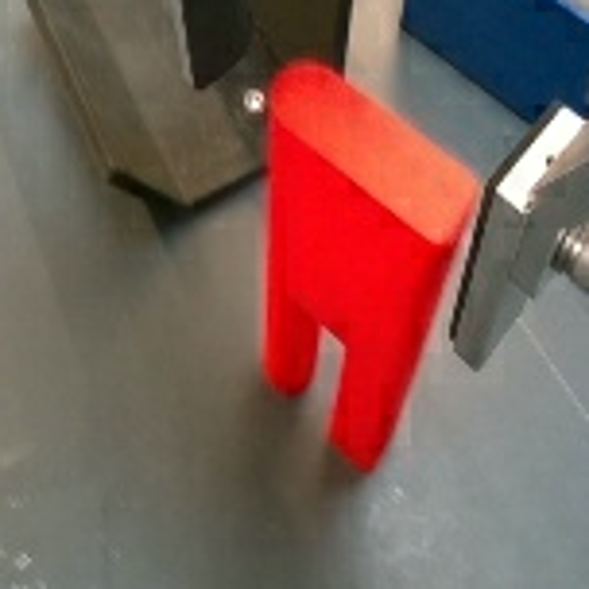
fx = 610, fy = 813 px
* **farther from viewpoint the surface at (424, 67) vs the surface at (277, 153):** The surface at (424, 67).
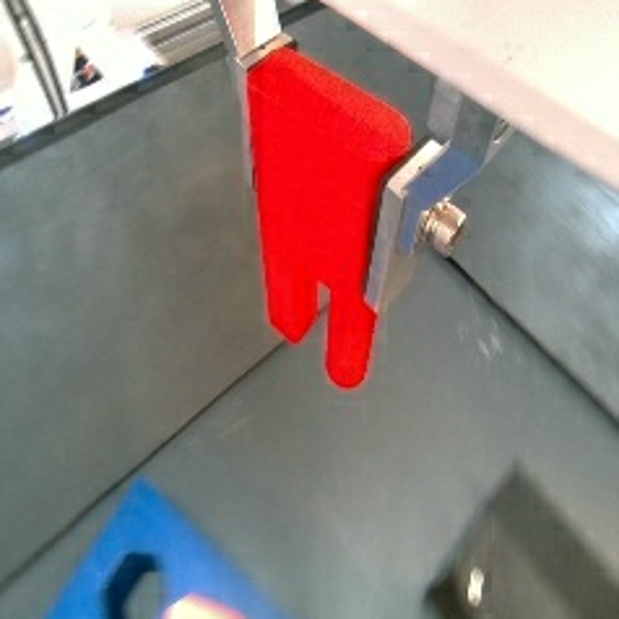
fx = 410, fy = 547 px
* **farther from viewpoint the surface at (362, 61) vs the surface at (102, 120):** The surface at (362, 61).
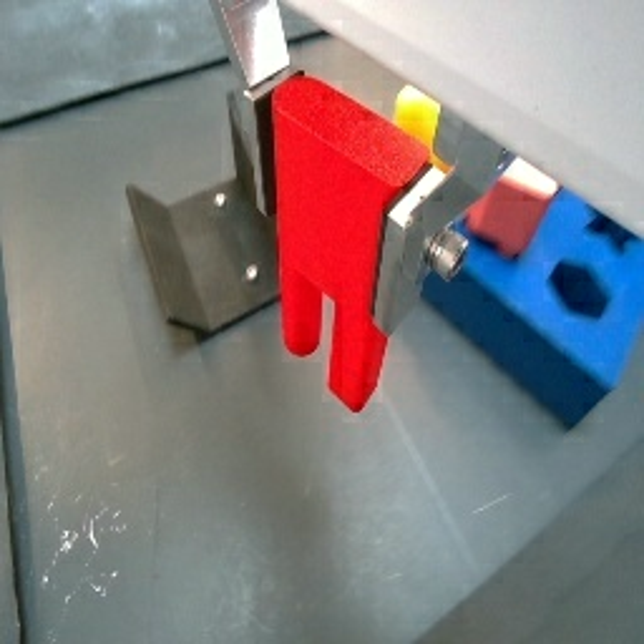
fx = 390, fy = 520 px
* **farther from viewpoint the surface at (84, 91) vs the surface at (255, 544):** The surface at (84, 91).
